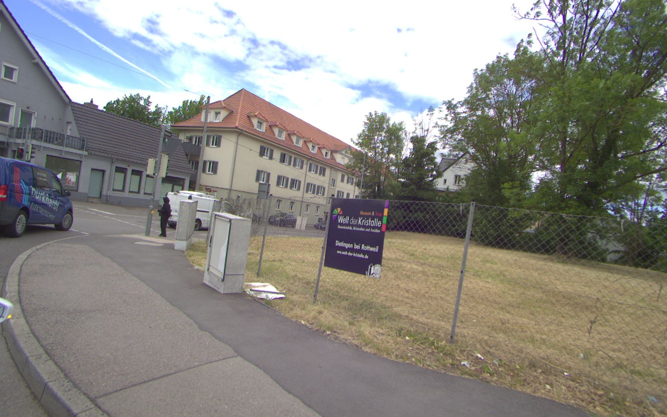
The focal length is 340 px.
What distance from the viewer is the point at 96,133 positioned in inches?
1048

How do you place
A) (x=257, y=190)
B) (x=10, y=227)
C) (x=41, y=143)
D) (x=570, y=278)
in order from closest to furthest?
1. (x=10, y=227)
2. (x=570, y=278)
3. (x=41, y=143)
4. (x=257, y=190)

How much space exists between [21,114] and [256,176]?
2065cm

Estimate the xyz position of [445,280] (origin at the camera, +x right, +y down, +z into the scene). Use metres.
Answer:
(2.49, 1.37, 7.75)

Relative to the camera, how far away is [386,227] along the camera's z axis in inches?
176

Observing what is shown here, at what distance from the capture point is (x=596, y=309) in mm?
6510

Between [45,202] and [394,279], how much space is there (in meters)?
9.97

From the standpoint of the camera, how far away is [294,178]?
153ft

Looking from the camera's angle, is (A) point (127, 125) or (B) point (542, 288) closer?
(B) point (542, 288)

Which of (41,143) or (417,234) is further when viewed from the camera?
(417,234)

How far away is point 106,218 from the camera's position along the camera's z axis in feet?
60.2

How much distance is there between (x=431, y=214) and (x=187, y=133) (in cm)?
2935

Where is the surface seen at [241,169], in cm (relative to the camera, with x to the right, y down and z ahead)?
(-1038, -519, 3806)

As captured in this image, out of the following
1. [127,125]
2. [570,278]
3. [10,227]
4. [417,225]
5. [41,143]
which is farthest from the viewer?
[417,225]

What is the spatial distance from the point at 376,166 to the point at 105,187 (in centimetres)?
2204

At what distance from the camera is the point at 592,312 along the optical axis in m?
6.25

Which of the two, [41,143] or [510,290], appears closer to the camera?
[510,290]

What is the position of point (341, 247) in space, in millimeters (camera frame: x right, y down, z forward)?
(95, 417, 4934)

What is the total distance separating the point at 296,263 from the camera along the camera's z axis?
830cm

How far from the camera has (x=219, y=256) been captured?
5.30 metres

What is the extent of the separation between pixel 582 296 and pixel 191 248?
1020 centimetres

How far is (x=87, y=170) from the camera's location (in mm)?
25140

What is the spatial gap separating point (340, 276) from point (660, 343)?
510 centimetres
